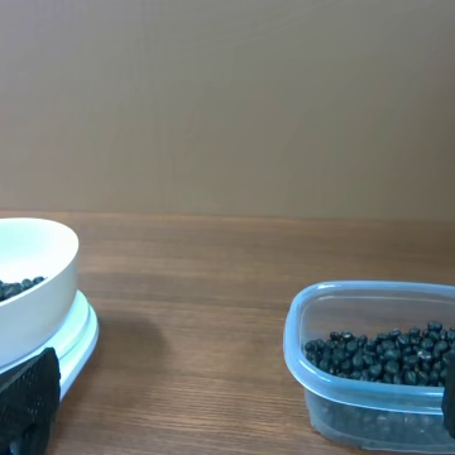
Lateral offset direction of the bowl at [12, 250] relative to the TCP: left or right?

My answer: left.

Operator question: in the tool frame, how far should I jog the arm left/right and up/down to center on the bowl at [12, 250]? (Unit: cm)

It's 23.8 cm left and 11.2 cm down in the gripper's frame.

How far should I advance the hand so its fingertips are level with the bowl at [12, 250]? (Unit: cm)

About 27.1 cm.

